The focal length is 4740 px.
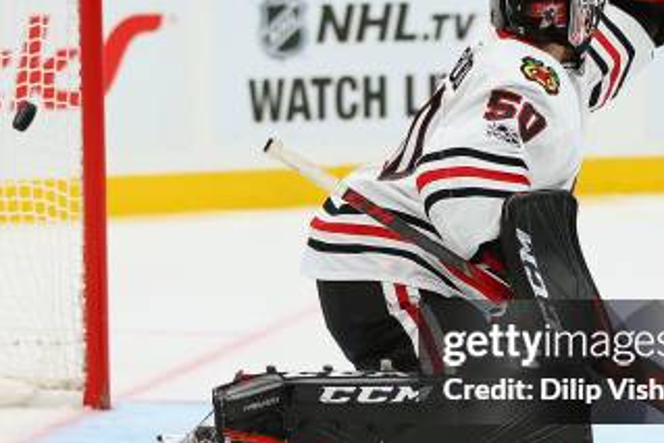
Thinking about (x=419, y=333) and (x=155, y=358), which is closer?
(x=419, y=333)

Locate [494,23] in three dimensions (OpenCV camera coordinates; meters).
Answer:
(0.27, -0.33, 8.03)

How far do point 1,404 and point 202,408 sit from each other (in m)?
0.43

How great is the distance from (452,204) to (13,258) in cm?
328

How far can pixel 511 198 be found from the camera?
7.56m

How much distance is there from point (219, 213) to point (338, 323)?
27.7ft

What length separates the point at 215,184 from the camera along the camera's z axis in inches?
666

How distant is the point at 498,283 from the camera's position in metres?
7.90

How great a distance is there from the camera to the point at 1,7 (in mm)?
13252

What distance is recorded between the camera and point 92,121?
982cm

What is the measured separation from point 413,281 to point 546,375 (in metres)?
0.44

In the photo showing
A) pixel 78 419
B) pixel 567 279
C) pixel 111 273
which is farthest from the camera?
pixel 111 273

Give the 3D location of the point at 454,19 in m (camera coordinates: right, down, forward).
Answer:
(0.45, -0.74, 17.32)

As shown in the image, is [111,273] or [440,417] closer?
[440,417]

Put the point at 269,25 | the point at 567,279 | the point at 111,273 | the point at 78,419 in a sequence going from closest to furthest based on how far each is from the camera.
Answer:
the point at 567,279, the point at 78,419, the point at 111,273, the point at 269,25

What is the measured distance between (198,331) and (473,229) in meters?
4.22

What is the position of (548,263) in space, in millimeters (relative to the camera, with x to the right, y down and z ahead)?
(345, 66, 7569)

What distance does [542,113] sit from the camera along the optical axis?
770cm

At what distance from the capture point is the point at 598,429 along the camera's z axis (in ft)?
29.9

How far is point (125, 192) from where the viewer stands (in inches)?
653

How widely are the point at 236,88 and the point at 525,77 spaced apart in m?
9.22

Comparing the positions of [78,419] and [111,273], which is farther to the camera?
[111,273]

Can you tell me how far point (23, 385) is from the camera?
32.4 feet
